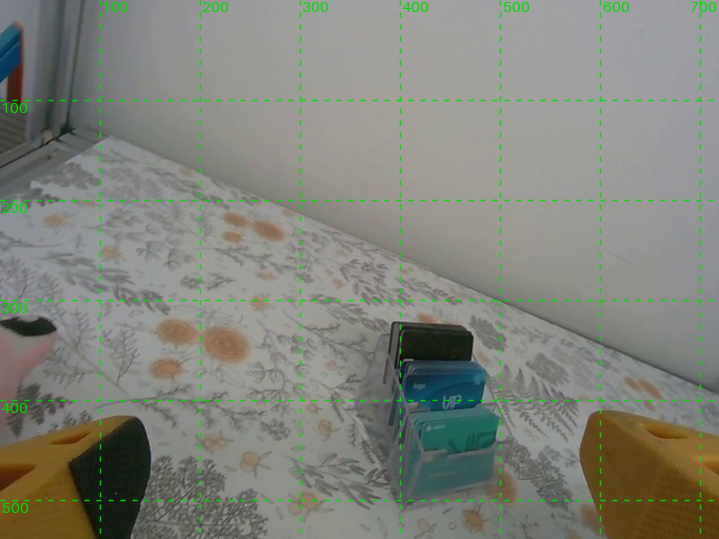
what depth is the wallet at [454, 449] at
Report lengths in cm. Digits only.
35.2
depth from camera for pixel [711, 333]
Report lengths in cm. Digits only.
80.0
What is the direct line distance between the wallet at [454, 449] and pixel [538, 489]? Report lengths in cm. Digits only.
12.0
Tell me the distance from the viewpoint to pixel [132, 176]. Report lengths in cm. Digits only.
50.9
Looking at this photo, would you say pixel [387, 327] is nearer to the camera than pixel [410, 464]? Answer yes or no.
no
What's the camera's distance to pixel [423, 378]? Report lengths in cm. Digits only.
35.7
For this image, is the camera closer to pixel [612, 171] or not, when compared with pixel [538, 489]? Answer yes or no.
no
